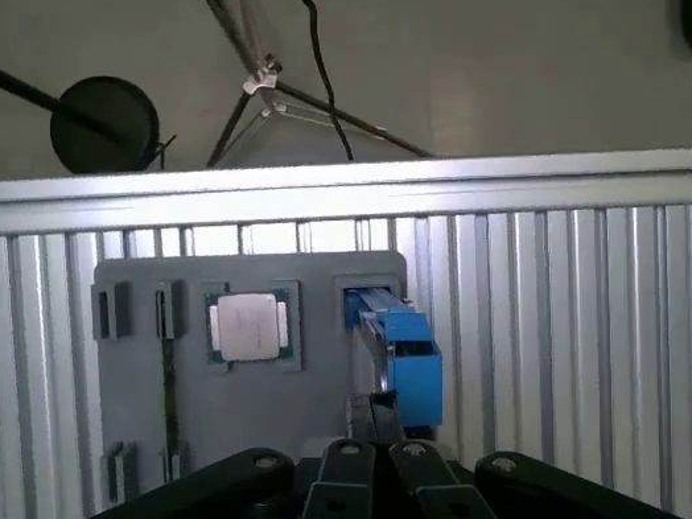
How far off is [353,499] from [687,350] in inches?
13.91

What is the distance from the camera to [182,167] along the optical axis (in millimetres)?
1128

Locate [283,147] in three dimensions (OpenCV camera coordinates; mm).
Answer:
(-134, -239, 1106)

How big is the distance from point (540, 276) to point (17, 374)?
1.186 ft

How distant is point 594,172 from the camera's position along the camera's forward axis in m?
0.357

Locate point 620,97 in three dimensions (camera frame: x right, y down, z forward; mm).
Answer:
(607, -361, 1172)

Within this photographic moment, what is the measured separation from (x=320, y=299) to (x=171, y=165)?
89.8 cm

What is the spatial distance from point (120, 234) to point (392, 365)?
23.2 centimetres

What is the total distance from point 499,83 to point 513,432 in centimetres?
97.6

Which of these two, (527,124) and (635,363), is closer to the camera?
(635,363)

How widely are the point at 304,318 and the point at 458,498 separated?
251mm

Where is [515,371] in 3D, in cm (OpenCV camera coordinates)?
(11.5, 7.6, 35.9)

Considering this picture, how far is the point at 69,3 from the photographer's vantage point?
44.07 inches

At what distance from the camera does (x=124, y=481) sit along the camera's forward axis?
0.321 metres

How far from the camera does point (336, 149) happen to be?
43.83 inches

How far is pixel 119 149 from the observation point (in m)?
1.072

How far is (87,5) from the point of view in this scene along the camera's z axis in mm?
1121

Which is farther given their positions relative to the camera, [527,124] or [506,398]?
[527,124]

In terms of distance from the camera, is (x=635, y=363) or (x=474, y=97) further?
(x=474, y=97)

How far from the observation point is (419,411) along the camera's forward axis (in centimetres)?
19.6

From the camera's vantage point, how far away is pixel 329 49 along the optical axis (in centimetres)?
114.4
